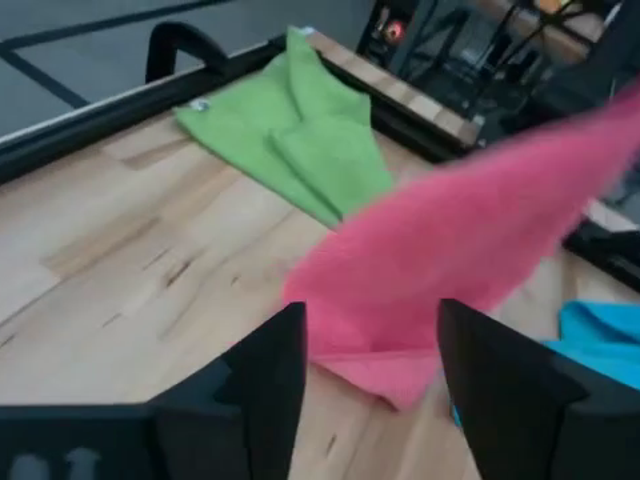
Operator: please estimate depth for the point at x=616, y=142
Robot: It's 180 millimeters away.
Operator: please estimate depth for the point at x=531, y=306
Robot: It's 453 millimeters away.
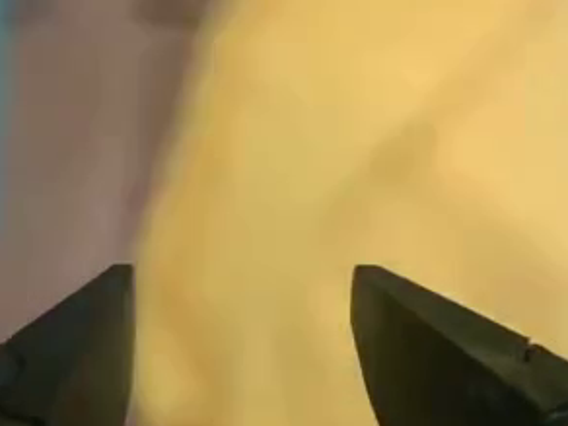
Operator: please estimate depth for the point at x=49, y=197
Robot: It's 177 millimeters away.
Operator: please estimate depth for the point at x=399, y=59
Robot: It's 229 millimeters away.
